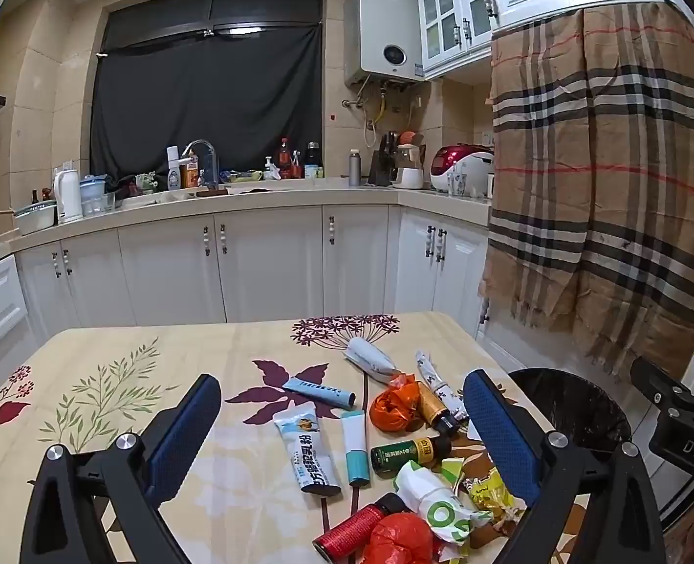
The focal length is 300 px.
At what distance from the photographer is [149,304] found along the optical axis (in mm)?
1087

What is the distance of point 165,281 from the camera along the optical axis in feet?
3.568

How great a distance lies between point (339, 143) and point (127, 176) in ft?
4.237

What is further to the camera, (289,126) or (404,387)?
(289,126)

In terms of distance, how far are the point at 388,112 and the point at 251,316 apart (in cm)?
141.1

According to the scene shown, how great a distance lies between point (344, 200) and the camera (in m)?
1.197

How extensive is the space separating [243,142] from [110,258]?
3.250 ft

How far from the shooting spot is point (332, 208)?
1.210 meters

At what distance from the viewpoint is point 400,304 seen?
55.13 inches

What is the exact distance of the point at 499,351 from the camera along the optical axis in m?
0.783

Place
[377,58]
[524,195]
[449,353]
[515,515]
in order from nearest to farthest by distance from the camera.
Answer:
1. [515,515]
2. [449,353]
3. [524,195]
4. [377,58]

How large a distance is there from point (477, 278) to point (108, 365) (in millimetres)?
934

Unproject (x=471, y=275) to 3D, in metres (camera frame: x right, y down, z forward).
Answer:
(0.390, -0.024, 0.885)

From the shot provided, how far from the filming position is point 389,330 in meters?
0.453

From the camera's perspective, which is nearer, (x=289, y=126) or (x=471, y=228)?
(x=471, y=228)

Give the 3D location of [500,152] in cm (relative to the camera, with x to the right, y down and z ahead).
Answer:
(38.9, -33.1, 63.8)

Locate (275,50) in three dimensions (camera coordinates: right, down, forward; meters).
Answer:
(-0.430, -1.434, 1.406)

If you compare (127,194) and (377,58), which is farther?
(127,194)

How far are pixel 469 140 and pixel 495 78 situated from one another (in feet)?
3.115

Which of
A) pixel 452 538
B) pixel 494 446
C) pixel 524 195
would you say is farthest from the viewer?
pixel 524 195

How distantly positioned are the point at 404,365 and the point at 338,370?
0.085 metres

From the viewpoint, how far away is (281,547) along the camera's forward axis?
0.483 ft

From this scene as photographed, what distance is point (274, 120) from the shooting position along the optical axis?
5.092ft
